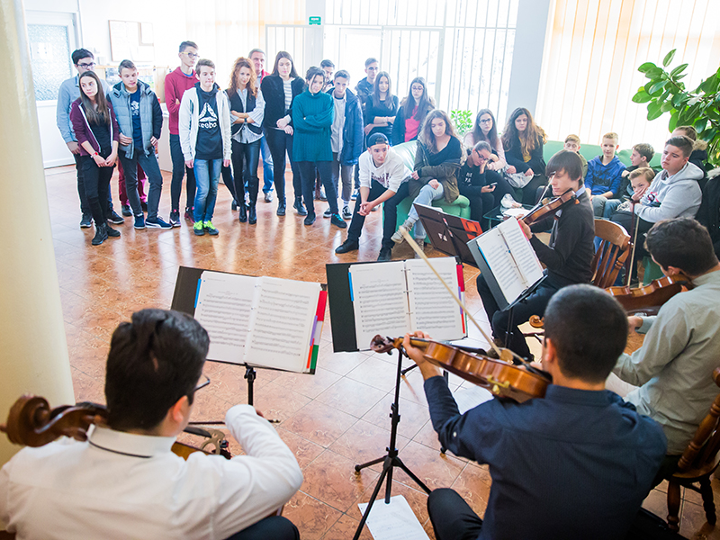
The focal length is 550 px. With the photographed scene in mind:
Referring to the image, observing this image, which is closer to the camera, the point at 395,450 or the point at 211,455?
the point at 211,455

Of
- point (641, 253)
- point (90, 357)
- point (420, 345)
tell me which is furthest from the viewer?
point (641, 253)

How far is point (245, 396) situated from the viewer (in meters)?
2.90

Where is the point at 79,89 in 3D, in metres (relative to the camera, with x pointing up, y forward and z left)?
(1.49, 4.64, 2.31)

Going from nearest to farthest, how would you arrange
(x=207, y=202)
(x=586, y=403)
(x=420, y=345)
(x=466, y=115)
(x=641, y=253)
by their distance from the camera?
(x=586, y=403) < (x=420, y=345) < (x=641, y=253) < (x=207, y=202) < (x=466, y=115)

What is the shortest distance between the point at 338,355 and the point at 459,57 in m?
5.75

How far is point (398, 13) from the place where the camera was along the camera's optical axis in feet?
25.7

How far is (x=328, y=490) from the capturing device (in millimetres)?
2261

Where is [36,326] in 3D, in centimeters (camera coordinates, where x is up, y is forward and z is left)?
(-19, 186, 107)

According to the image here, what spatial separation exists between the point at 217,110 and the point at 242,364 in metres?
3.62

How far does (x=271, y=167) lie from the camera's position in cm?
687

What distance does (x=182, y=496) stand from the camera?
1.14 m

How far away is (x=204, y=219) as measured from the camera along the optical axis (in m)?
5.28

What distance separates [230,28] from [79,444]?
8.81 meters

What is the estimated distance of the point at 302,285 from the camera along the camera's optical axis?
6.46 ft

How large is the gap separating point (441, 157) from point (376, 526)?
3590 mm

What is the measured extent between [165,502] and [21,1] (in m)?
1.53

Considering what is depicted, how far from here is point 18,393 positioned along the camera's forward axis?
1857 millimetres

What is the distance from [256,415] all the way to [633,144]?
6570 mm

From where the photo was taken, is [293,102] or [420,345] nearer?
[420,345]

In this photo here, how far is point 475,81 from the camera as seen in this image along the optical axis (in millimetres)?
7629

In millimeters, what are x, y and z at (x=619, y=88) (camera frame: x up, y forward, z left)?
(2179, 6558, -3120)

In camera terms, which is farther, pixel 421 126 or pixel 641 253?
pixel 421 126
